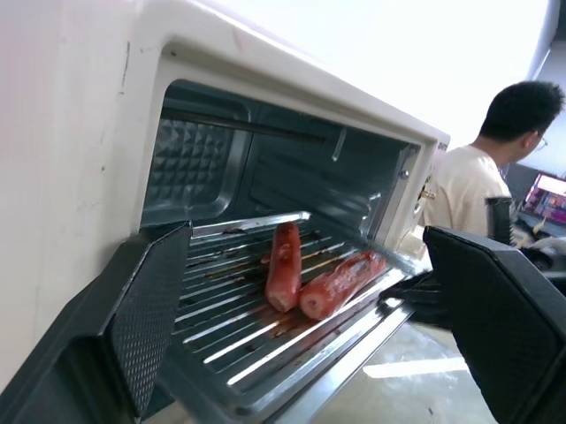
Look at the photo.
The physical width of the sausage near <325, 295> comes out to two centimetres.
